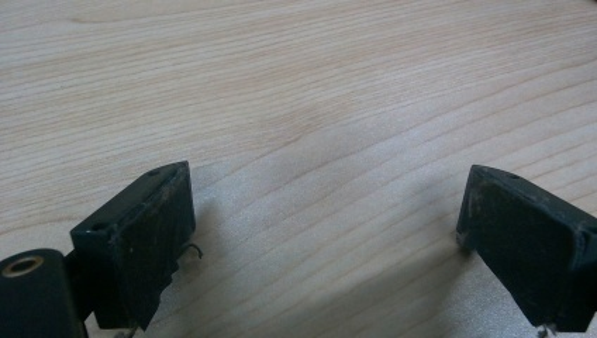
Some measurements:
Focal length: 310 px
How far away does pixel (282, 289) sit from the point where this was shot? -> 9.6 cm
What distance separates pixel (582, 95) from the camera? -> 12.8 cm
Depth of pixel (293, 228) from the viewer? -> 10.4 cm
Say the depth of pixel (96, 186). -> 11.0 cm
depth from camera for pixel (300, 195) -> 10.9 cm
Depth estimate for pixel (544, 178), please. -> 11.3 cm
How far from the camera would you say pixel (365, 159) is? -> 11.5 cm
